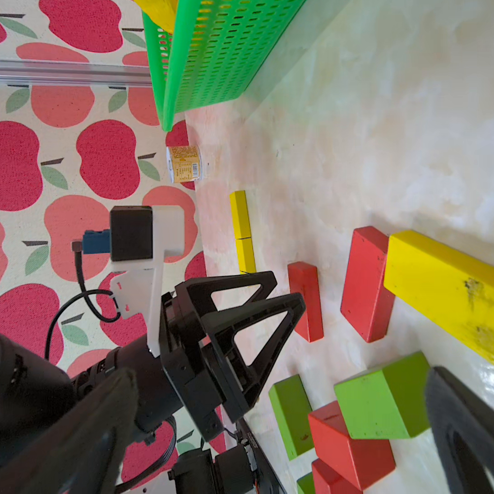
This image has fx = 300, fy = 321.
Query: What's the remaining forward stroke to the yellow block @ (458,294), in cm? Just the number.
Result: 4
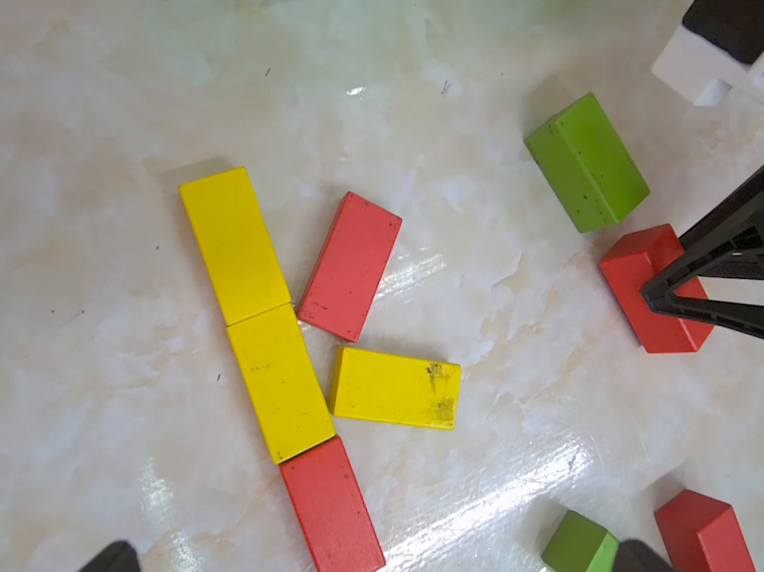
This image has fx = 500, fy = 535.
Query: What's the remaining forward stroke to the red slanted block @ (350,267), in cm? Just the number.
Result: 15
